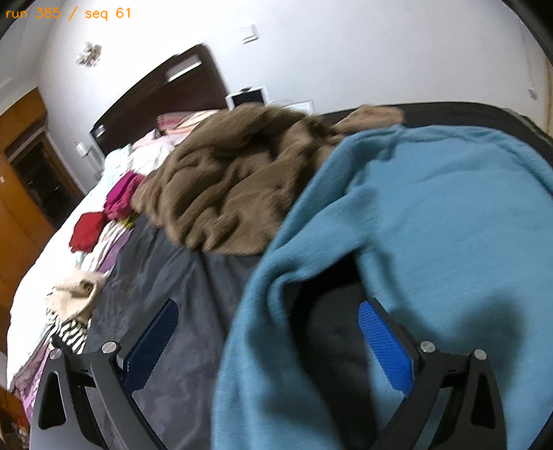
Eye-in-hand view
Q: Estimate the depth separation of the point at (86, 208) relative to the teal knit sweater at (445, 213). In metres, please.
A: 0.913 m.
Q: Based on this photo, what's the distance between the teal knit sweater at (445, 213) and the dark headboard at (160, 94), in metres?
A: 1.601 m.
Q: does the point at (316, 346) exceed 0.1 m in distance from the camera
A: Yes.
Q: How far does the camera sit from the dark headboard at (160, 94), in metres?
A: 1.150 m.
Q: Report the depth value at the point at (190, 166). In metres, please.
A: 0.258 m.
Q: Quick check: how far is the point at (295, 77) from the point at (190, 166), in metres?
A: 0.978 m.
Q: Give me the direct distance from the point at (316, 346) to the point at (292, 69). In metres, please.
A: 1.155 m.
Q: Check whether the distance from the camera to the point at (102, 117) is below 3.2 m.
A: Yes.
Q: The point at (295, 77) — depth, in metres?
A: 0.940 m.
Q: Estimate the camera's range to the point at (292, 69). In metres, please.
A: 0.915 m.
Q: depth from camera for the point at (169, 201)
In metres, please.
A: 0.246 m.
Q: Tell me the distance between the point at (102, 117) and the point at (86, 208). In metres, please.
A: 1.002 m.
